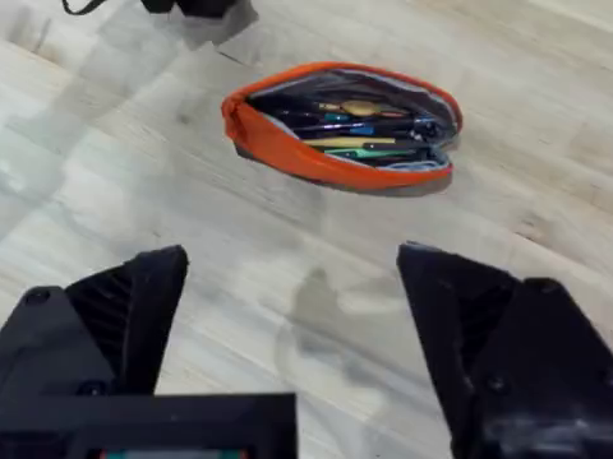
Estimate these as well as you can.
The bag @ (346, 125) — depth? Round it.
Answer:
That's 45 centimeters.
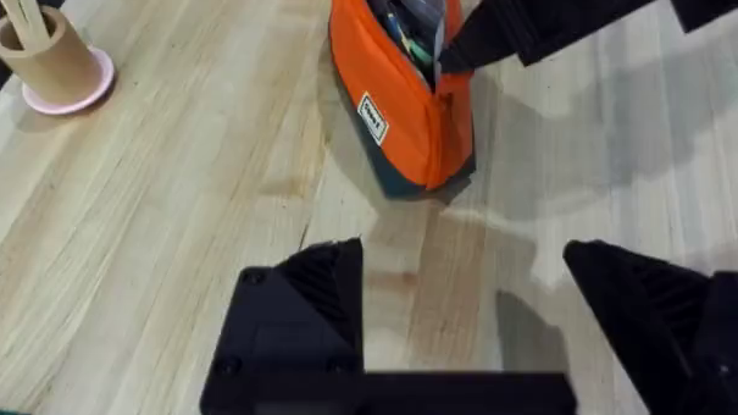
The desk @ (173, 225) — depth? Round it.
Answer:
That's 35 centimeters.
